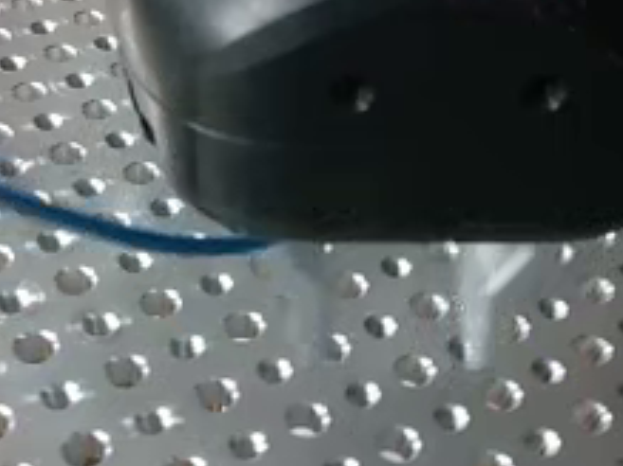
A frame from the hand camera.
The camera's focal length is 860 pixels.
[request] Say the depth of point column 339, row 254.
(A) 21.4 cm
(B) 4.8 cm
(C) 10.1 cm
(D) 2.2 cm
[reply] A
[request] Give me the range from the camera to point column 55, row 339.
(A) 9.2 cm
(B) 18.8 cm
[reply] B
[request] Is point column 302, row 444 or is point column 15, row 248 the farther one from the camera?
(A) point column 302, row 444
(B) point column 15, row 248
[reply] B
